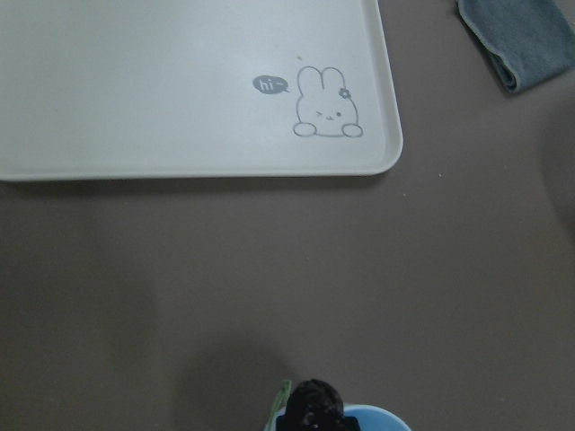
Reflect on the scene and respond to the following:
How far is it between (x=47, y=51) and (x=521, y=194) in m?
0.398

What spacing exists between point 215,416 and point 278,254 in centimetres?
11.0

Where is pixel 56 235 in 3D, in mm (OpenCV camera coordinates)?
(-142, 11, 255)

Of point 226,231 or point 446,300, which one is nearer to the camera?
point 226,231

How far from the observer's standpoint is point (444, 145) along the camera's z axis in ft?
1.203

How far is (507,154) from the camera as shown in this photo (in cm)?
38.7

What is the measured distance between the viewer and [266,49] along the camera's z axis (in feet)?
1.092

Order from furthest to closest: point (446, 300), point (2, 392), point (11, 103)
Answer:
point (446, 300), point (11, 103), point (2, 392)

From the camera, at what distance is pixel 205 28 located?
0.321m

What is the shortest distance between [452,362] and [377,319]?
69mm

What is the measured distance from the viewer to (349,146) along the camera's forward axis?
13.14 inches

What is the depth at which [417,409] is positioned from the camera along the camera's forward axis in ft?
0.980

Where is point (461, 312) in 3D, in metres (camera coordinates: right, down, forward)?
(0.137, 0.075, 0.330)

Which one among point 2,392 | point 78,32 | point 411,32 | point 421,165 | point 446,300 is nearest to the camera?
point 2,392

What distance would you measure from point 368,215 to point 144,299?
0.572 feet

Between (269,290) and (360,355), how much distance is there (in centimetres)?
8.0

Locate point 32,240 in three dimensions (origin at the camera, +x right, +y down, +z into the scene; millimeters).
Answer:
(-153, 13, 251)

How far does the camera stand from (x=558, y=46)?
1.421 ft

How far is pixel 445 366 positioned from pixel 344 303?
3.67 inches

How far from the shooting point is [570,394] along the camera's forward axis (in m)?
0.343

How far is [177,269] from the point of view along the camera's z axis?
0.893ft

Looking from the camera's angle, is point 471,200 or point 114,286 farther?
point 471,200

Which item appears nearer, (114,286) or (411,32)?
(114,286)
